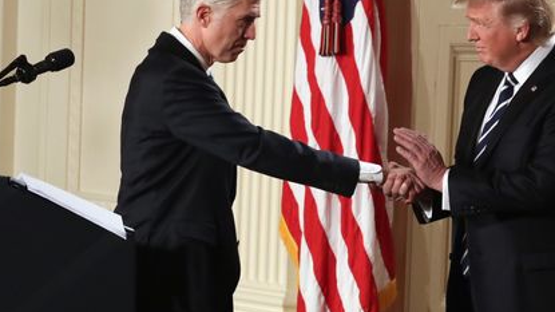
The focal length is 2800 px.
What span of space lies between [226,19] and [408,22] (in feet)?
6.94

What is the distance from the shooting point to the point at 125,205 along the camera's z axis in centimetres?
738

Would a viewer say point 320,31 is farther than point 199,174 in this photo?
Yes

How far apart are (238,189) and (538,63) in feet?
8.97

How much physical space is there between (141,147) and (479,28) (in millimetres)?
984

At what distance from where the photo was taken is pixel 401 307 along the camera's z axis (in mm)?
9594

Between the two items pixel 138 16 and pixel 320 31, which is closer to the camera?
pixel 320 31

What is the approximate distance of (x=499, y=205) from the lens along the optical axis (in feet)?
24.3

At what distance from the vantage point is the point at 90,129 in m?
11.4

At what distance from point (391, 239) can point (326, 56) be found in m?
0.64

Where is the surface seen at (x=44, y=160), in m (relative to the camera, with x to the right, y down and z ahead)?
(-0.98, 0.02, 11.81)

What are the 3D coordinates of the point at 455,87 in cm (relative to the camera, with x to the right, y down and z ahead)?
(61, -23, 954)

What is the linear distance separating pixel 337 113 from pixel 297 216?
45 cm

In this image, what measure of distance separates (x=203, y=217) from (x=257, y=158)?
0.95 feet

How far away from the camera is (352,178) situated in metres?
7.91

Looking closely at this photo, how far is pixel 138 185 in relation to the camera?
735 centimetres

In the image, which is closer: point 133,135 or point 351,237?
point 133,135

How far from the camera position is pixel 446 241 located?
9630mm

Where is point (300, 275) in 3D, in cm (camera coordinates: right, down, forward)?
(8, 40, 932)

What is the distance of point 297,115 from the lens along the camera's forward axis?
30.4ft

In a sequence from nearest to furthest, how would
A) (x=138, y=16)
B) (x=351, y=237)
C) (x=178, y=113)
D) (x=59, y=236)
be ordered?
1. (x=59, y=236)
2. (x=178, y=113)
3. (x=351, y=237)
4. (x=138, y=16)

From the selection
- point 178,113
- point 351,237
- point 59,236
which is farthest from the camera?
point 351,237

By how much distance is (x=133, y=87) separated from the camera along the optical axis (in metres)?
7.54
